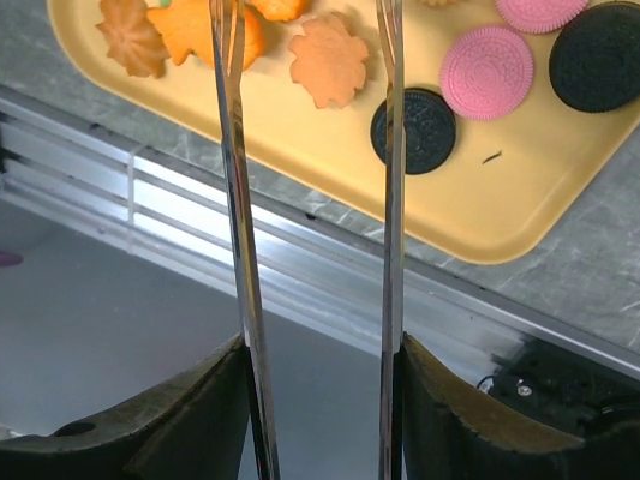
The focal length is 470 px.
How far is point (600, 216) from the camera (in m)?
0.270
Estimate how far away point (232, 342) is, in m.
0.135
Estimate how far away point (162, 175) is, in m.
0.326
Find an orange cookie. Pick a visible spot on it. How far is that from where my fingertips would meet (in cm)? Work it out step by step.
Where the fingertips would meet: pixel (323, 344), depth ~ 14.9 cm
Orange cookie: pixel (327, 66), depth ~ 24.1 cm
Ahead = object depth - fingertip depth = 24.1 - 14.9 = 9.2 cm
Right of the fingertips ~ -0.2 cm
Down from the fingertips ~ -13.0 cm
Straight-line distance = sqrt(ahead**2 + right**2 + down**2) = sqrt(9.2**2 + (-0.2)**2 + (-13.0)**2) = 15.9 cm
